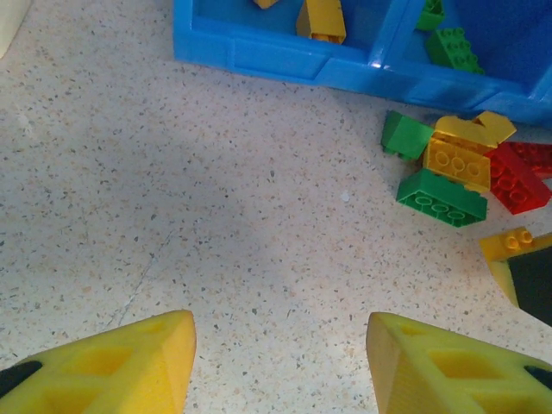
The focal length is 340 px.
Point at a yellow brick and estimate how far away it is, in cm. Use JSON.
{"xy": [321, 21], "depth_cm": 28.0}
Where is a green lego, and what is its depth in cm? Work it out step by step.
Pixel: (426, 191)
Edge pixels: (402, 181), (485, 218)
Apparent span = √((485 - 402)² + (218 - 181)²) = 91 px
True span ≈ 7.0 cm
Distance from the camera = focal length · true span / apparent span = 340 · 7.0 / 91 = 26.2 cm
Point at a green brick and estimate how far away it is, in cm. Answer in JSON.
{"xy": [449, 49], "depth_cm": 32.5}
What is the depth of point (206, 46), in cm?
23.2
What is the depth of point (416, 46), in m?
0.344
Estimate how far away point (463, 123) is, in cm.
29.0
